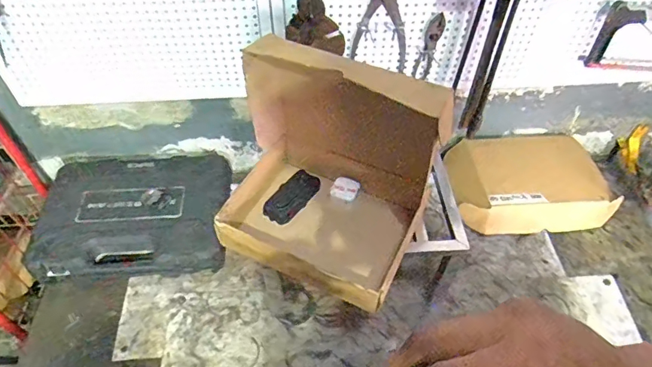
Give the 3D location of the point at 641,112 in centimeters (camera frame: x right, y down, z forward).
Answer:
(76.6, -17.4, 112.4)

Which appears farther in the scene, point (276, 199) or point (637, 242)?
point (637, 242)

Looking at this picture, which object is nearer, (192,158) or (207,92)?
(207,92)

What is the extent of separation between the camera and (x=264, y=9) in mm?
796

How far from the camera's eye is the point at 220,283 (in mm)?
948

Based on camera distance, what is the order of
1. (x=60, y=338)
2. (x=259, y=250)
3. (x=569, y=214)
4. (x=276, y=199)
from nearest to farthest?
(x=259, y=250) → (x=276, y=199) → (x=60, y=338) → (x=569, y=214)

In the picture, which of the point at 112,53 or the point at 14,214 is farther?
the point at 14,214

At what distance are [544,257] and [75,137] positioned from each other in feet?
3.57

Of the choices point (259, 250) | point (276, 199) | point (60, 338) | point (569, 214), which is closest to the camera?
point (259, 250)

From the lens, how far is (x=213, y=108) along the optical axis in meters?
1.01

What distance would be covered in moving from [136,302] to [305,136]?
0.49m

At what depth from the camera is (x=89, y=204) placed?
974 mm

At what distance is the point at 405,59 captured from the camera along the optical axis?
0.88 metres

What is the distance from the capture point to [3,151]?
0.99m

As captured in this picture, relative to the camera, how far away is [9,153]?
3.294 ft

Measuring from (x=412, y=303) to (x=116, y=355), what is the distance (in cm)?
56.2

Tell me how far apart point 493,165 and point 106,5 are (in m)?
0.85

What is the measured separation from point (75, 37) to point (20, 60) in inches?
4.78

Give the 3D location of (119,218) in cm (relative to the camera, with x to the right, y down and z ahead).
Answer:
(-43.0, 7.3, 96.2)

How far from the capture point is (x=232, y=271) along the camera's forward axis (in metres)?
0.96

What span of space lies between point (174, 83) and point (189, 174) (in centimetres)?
23.1

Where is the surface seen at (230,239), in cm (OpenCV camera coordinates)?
(-14.3, 8.4, 69.5)

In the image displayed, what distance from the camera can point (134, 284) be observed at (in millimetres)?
942
